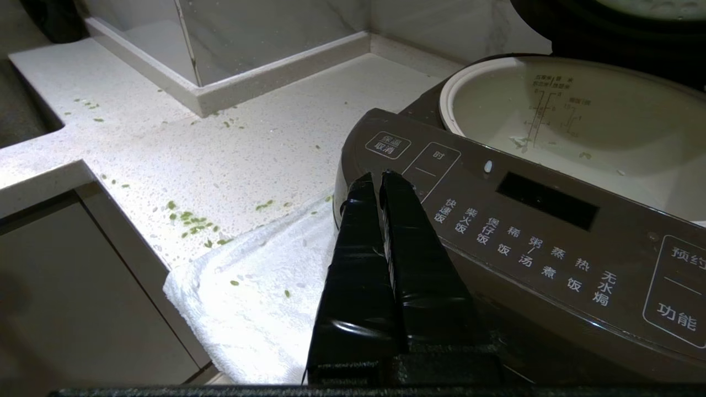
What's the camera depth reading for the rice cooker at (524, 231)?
153 mm or so.
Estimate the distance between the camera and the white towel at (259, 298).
339 mm or so.
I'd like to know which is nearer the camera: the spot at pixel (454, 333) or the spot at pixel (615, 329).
It's the spot at pixel (454, 333).
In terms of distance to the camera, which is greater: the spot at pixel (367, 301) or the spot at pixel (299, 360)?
The spot at pixel (299, 360) is deeper.
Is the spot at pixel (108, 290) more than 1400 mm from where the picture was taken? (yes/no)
no
